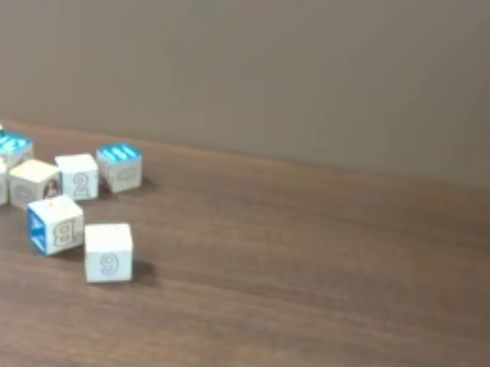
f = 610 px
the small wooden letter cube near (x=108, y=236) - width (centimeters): 3.1
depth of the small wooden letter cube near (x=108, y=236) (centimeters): 41.7
